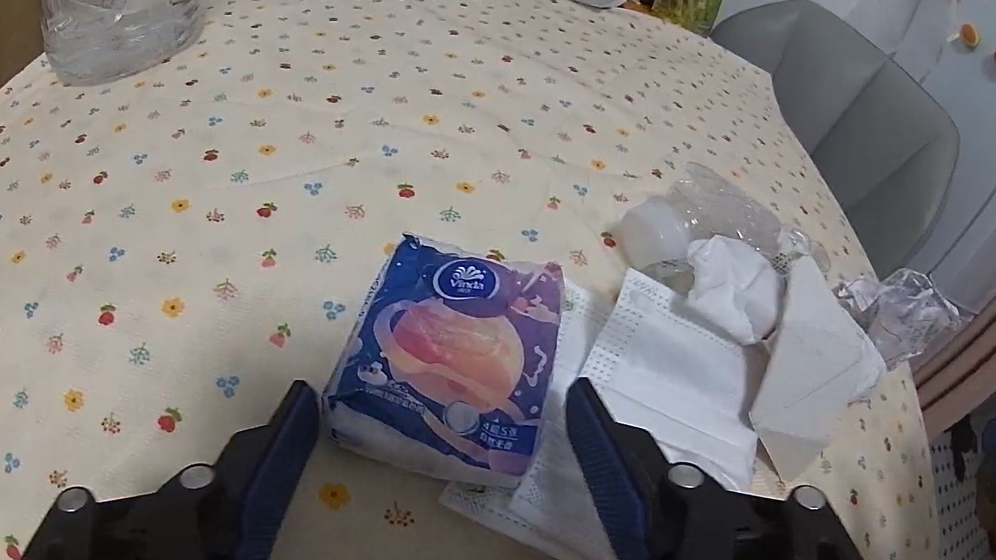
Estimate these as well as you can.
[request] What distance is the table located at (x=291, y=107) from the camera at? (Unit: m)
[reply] About 0.212 meters.
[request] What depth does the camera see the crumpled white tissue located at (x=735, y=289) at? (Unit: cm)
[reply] It's roughly 12.9 centimeters from the lens.
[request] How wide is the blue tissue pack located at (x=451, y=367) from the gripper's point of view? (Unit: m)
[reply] Just about 0.056 meters.
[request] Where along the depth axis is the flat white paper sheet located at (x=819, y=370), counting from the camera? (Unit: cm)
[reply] Approximately 10.8 centimeters.
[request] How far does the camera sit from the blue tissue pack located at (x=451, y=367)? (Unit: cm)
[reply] 11.9 centimeters.
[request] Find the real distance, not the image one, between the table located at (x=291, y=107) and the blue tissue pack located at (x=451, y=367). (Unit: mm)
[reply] Around 162 millimeters.
